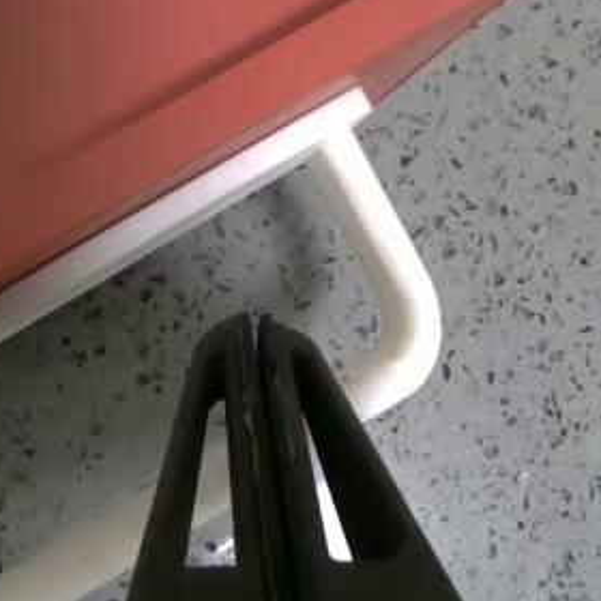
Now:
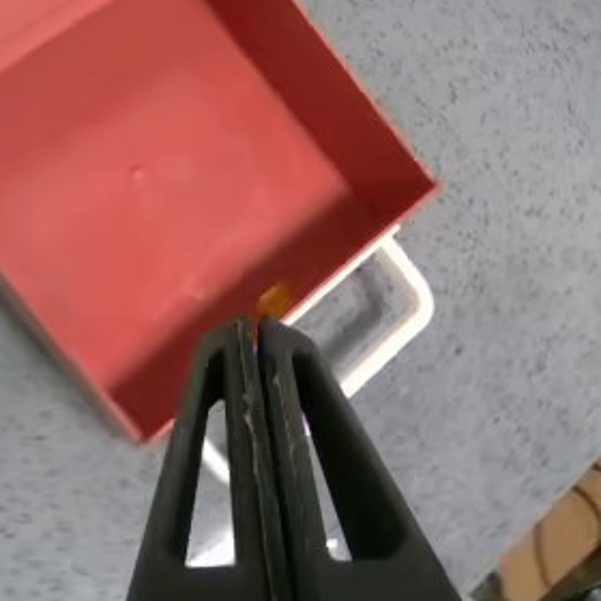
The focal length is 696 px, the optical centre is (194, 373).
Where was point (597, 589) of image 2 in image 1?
out of view
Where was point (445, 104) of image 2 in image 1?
out of view
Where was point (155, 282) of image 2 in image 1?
out of view
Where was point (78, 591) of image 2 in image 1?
out of view
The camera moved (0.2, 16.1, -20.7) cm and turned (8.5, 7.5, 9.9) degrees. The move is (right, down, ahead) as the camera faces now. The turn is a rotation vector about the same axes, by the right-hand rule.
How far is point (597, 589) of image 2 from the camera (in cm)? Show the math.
Same point in image 1: out of view, so can't triangulate
Estimated depth ≈ 46.3 cm
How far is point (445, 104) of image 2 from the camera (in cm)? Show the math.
Same point in image 1: out of view, so can't triangulate
Estimated depth ≈ 42.1 cm
